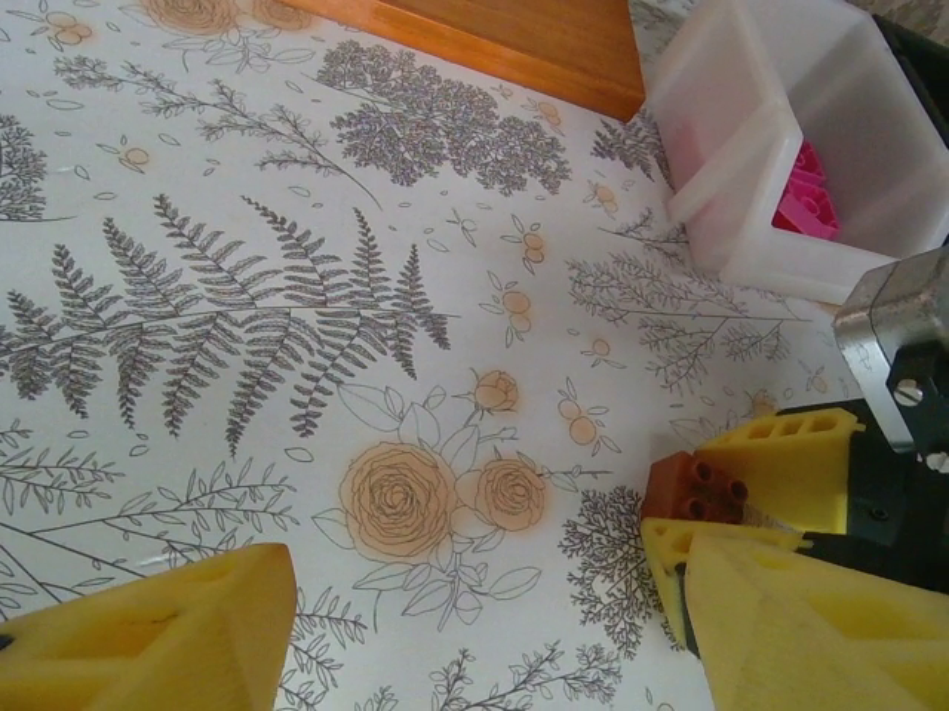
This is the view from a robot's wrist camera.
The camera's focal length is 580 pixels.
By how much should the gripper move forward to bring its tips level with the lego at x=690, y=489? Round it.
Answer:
4 in
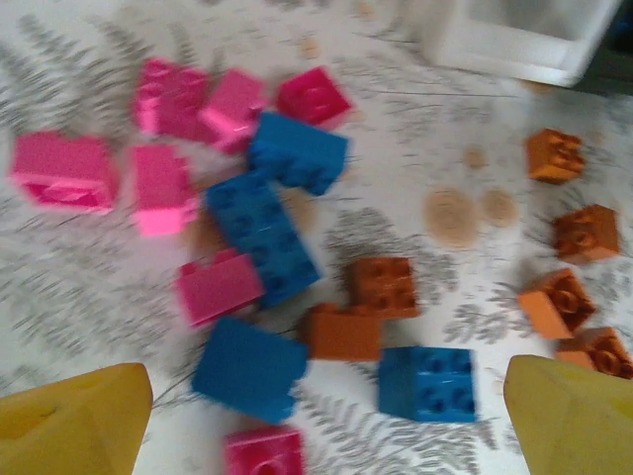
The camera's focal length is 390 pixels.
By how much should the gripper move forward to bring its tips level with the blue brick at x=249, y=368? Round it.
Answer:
2 in
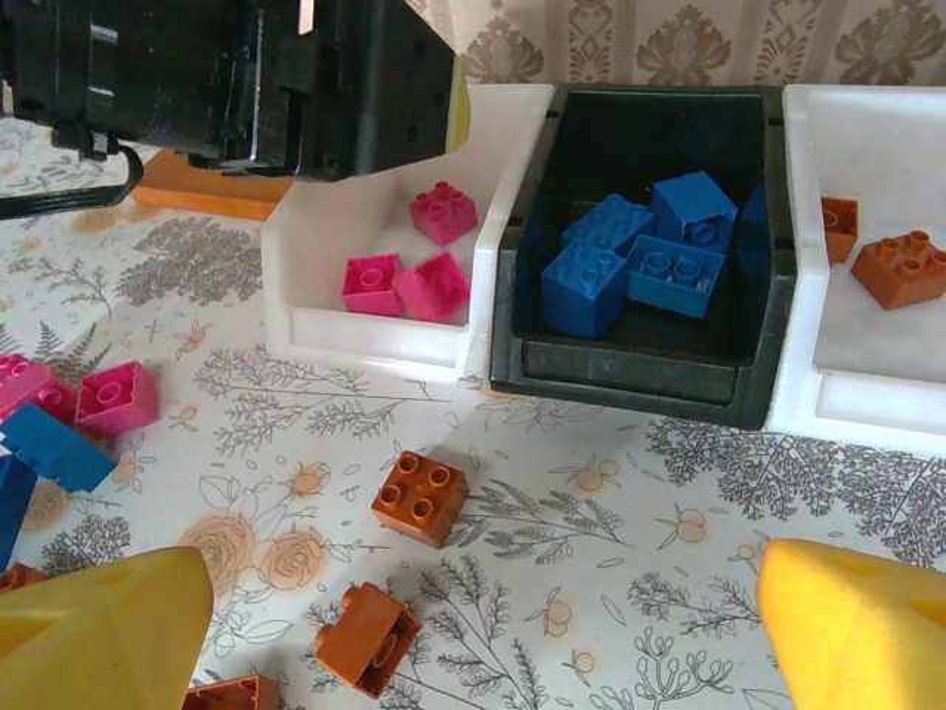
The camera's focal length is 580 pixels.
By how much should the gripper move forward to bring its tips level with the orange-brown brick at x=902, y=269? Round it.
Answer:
8 in
